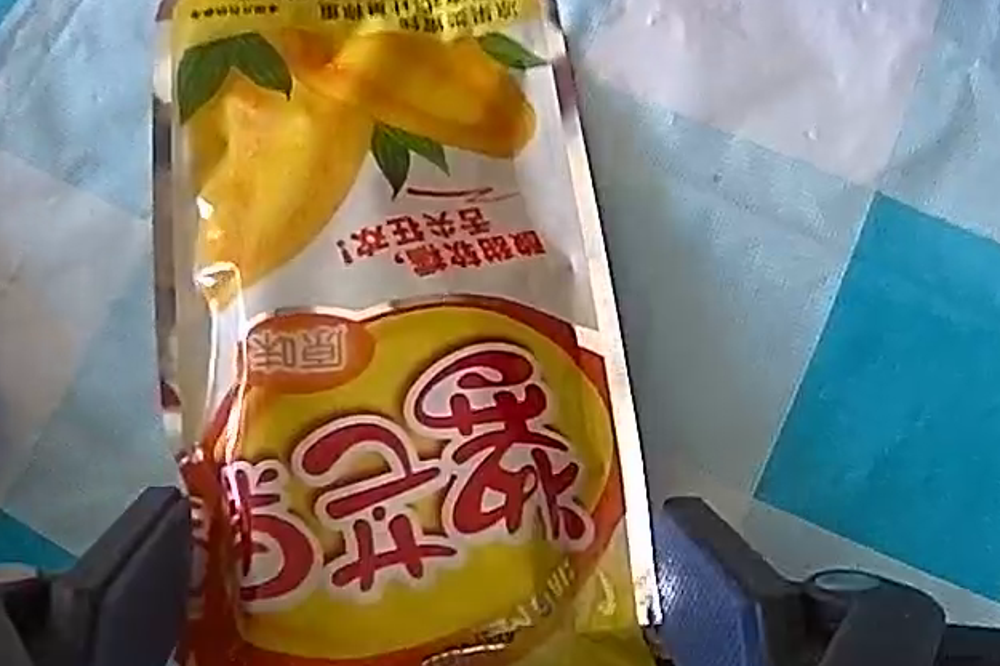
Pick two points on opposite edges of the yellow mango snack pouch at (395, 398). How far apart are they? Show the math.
Physical size ≈ 6.0 cm
Opposite edges: (164, 409), (628, 387)
Apparent size = √((628 − 164)² + (409 − 387)²) = 465 px
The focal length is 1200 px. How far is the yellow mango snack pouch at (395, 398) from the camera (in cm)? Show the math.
Depth = focal length × physical size ÷ apparent size = 1200 × 6.0 ÷ 465 = 15.5 cm
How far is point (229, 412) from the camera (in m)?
0.148
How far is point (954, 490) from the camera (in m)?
0.169
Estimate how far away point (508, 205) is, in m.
0.161
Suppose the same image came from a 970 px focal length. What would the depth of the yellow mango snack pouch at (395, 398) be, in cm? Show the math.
Depth = focal length × physical size ÷ apparent size = 970 × 6.0 ÷ 465 = 12.5 cm
